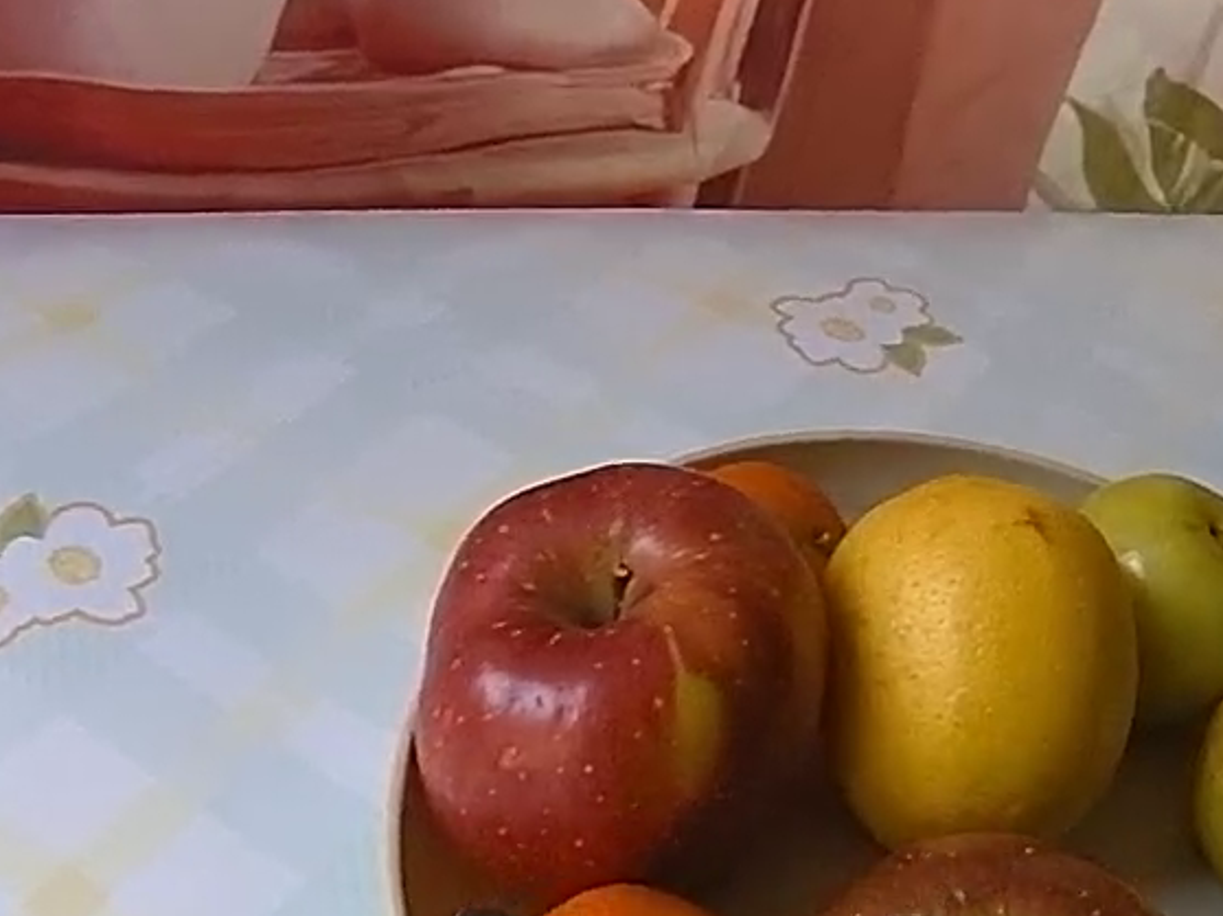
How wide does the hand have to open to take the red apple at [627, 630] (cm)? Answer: 6.1 cm
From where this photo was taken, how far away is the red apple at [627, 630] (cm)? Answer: 23.0 cm
